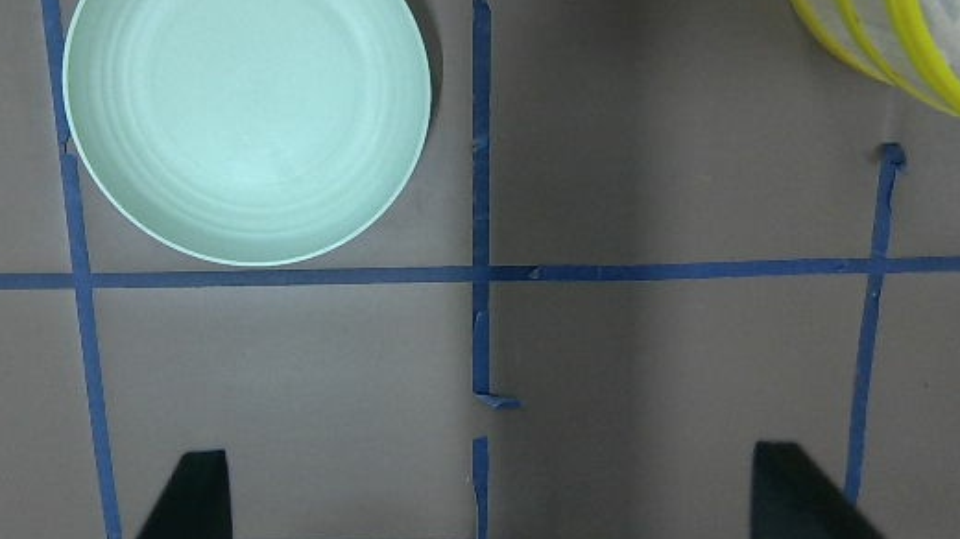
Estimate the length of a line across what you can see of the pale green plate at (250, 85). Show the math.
Actual size ≈ 20.0 cm
Edges: (65, 85), (431, 85)
Size in the image = 431 - 65 = 366 px
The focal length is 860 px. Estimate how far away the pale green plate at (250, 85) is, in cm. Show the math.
Depth = focal length * actual size / size in the image = 860 * 20.0 / 366 = 47.0 cm
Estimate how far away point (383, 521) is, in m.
0.568
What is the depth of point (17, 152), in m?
0.504
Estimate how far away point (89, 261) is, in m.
0.521
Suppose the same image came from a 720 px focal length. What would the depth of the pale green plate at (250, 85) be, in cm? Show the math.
Depth = focal length * actual size / size in the image = 720 * 20.0 / 366 = 39.3 cm
